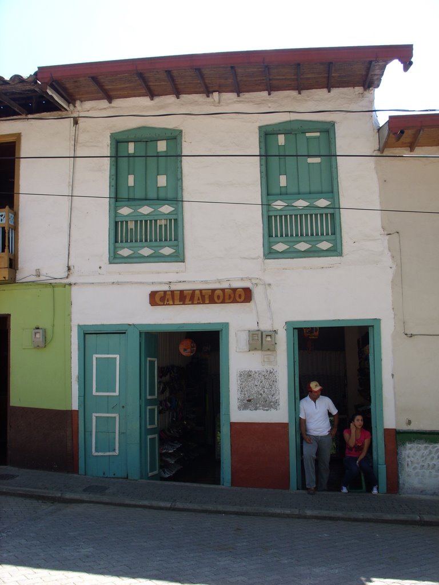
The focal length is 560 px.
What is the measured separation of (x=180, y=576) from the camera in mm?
5445

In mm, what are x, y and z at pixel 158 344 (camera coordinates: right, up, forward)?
(-1101, -927, 10055)

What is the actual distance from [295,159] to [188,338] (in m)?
4.45

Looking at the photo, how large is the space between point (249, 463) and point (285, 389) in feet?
4.23

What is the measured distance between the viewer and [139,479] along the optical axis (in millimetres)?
9086

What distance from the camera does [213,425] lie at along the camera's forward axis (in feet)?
41.1

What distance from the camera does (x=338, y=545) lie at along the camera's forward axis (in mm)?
6531

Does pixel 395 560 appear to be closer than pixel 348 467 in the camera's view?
Yes

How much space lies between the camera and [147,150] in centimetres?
959

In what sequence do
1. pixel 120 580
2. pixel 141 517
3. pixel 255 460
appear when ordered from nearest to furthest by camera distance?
pixel 120 580 → pixel 141 517 → pixel 255 460

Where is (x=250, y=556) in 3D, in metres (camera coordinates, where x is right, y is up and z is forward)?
(0.34, -2.85, 6.04)

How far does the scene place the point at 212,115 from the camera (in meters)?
9.37

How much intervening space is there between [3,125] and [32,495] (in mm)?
6341

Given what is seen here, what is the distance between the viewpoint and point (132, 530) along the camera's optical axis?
6820 millimetres

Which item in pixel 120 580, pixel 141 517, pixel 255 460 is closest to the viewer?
pixel 120 580

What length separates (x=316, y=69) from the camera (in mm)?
8688

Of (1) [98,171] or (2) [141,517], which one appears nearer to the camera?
(2) [141,517]

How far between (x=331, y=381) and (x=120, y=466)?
5393 mm

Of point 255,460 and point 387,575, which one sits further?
point 255,460

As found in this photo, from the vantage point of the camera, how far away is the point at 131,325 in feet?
30.3

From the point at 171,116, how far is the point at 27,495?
6.39 metres

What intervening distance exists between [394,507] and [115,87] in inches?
305

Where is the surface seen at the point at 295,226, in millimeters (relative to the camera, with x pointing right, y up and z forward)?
(1228, 1070, 9094)
